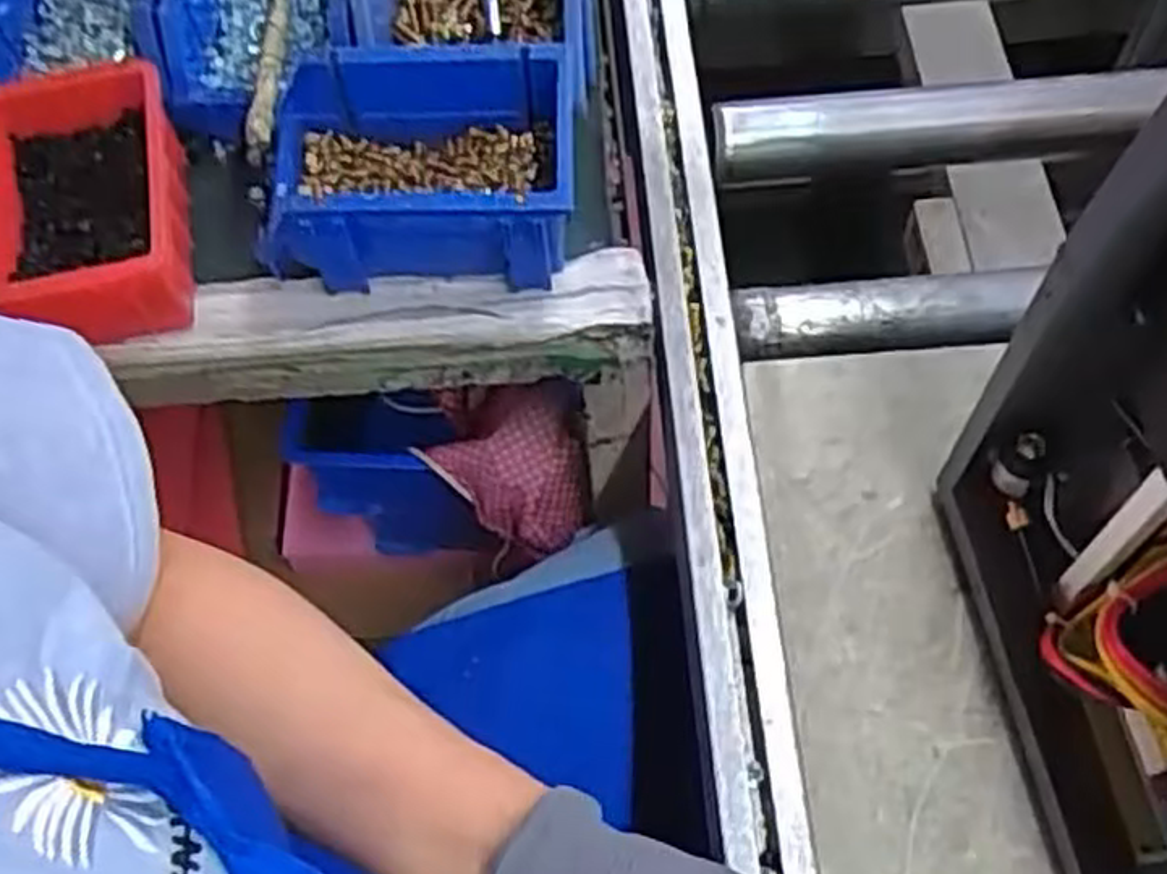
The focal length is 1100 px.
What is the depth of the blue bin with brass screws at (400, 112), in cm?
56.9
